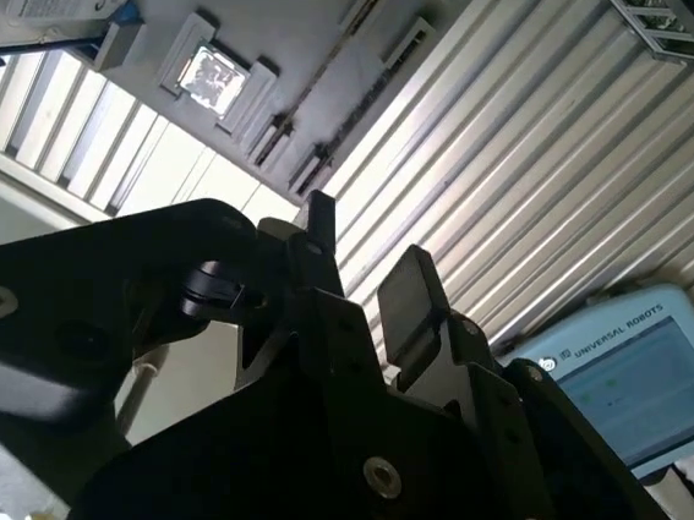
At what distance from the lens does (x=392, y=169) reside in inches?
14.52

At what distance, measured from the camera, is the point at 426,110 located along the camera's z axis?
0.347 meters

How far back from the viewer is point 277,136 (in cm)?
32.7

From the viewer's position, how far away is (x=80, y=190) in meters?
0.372

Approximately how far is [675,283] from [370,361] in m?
0.439

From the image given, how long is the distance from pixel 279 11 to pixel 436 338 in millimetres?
266

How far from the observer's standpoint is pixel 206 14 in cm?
30.6

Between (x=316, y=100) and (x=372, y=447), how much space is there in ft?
0.980

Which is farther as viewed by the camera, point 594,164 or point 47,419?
point 594,164

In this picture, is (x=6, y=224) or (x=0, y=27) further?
(x=6, y=224)

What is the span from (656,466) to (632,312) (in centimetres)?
20.1

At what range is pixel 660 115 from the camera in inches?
13.77

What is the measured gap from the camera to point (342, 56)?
12.60 inches

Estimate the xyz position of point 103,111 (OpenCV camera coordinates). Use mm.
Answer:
(-175, -106, 344)

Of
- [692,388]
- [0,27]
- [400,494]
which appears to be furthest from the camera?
[692,388]

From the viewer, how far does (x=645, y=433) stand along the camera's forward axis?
0.465 m

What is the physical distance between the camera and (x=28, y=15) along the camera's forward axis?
0.698 feet

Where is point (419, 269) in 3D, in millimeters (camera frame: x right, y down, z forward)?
(21, 3, 139)

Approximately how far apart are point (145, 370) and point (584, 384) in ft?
1.512

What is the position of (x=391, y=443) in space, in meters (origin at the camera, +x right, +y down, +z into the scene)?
(0.007, 0.027, 0.072)

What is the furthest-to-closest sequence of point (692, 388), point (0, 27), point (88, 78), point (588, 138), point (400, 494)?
point (692, 388) → point (588, 138) → point (88, 78) → point (0, 27) → point (400, 494)

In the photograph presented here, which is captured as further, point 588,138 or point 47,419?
point 588,138

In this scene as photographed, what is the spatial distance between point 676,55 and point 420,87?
161 millimetres
